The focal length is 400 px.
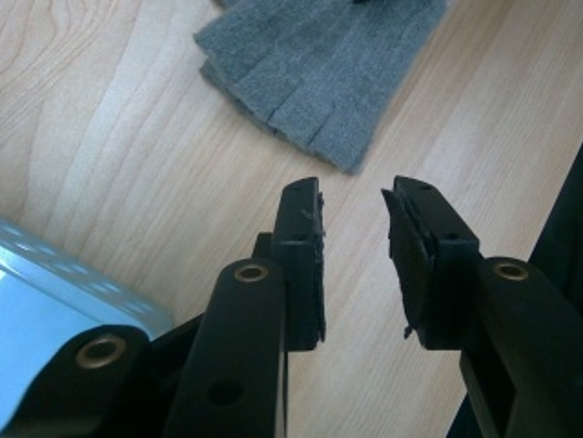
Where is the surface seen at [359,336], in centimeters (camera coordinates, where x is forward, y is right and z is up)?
(19.8, 3.5, -6.0)

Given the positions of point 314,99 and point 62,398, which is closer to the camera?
point 62,398

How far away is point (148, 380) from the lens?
0.213 ft

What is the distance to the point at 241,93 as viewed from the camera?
8.10 inches

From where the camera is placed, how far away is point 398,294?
0.203 meters

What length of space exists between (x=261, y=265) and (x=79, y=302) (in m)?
0.061

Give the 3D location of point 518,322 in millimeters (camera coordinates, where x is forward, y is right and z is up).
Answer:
(59, 36, -16)

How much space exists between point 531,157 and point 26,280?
0.809 ft

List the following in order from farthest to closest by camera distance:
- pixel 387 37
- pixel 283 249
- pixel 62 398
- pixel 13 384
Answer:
pixel 387 37 > pixel 13 384 > pixel 283 249 > pixel 62 398

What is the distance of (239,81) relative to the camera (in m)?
0.206

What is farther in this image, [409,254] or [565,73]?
[565,73]

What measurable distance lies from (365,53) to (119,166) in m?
0.140

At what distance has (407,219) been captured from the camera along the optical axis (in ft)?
0.305

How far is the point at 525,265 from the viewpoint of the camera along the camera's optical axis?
7.3 cm

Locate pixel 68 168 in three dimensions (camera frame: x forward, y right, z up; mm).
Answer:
(194, -104, 23)

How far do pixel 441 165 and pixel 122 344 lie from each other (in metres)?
0.194

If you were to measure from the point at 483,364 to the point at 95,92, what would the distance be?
0.204 metres

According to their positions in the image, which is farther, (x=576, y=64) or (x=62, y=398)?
(x=576, y=64)

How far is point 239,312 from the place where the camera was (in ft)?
0.219

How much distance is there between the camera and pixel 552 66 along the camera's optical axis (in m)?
0.232

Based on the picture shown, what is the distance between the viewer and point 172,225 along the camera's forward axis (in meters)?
0.195

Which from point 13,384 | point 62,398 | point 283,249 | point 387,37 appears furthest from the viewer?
point 387,37

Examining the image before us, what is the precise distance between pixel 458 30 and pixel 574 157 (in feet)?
0.348
